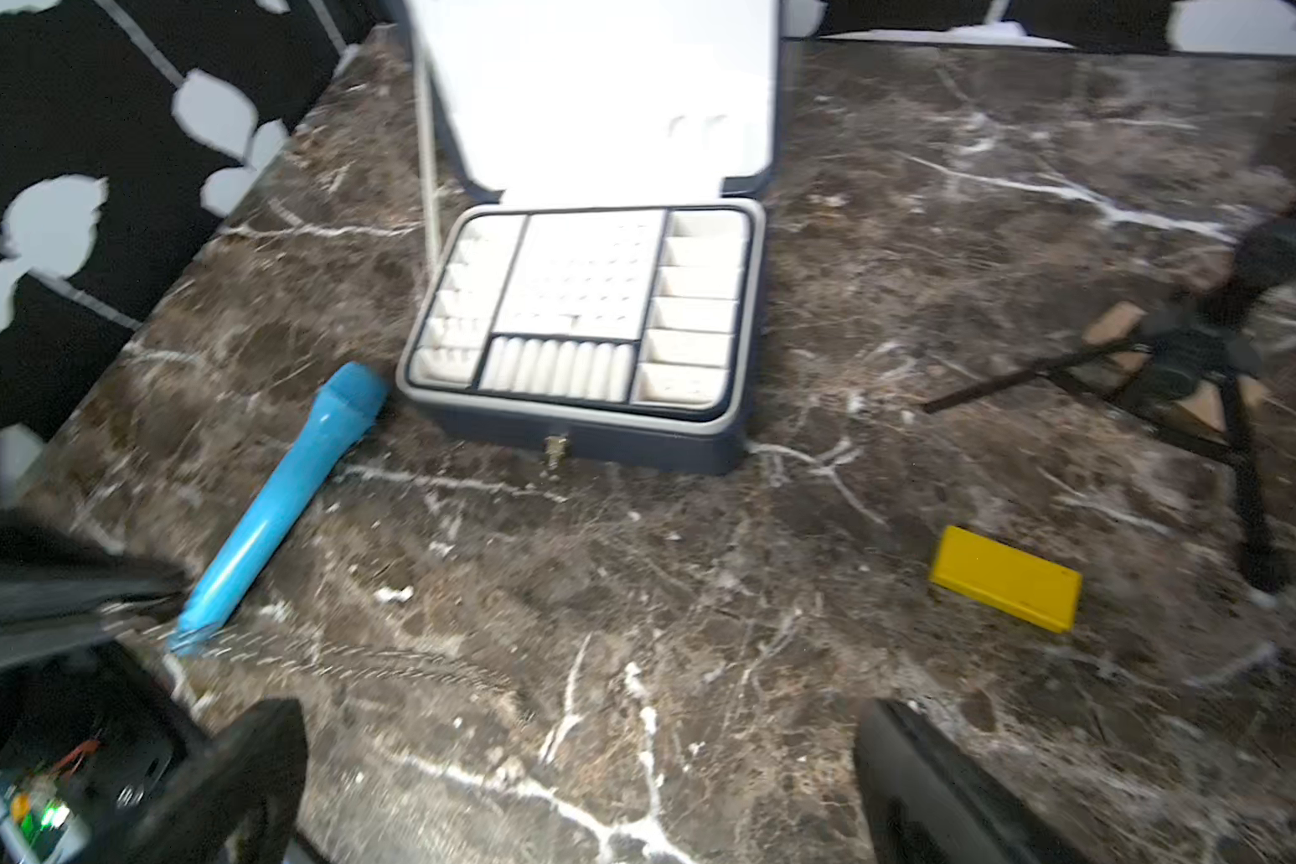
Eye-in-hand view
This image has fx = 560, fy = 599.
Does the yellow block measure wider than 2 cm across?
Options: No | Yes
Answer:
Yes
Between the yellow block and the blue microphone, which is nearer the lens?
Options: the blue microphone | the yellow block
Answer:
the yellow block
